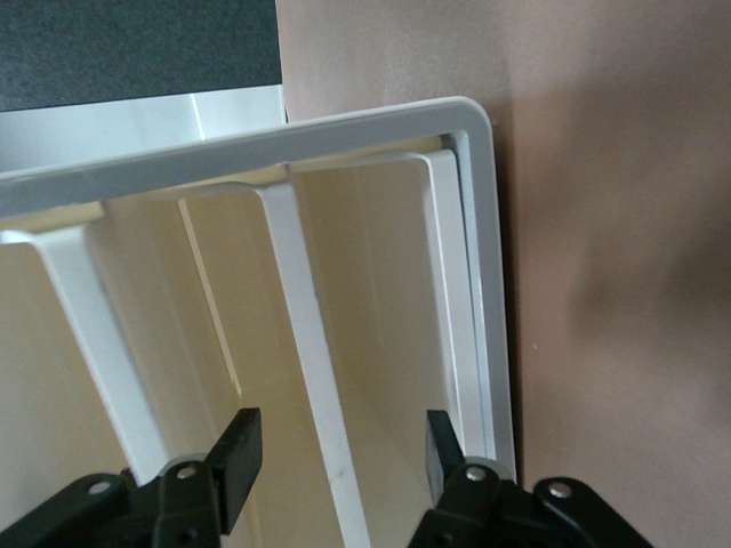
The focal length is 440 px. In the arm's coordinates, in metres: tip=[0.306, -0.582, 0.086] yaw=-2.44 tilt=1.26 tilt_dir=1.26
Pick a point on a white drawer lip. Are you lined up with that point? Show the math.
White drawer lip: pixel (310, 344)
Going straight down, the gripper lands at: (547, 374)
Gap right in the image: about -0.032 m
Gap up in the image: about 0.024 m
Image right, in the arm's axes = (cos(yaw), sin(yaw)) = (cos(-2.44), sin(-2.44)) = (-0.764, -0.645)
Image up, in the arm's axes = (-sin(yaw), cos(yaw)) = (0.645, -0.764)
Move = gap right * image right + gap up * image up = -0.032 * (-0.764, -0.645) + 0.024 * (0.645, -0.764) = (0.040, 0.002) m
Target = tip + move = (0.306, -0.582) + (0.040, 0.002) = (0.346, -0.580) m
Length of the move = sqrt(0.040^2 + 0.002^2) = 0.040 m
Lined up (within 0.02 m)? 0.040 >= 0.02, so no
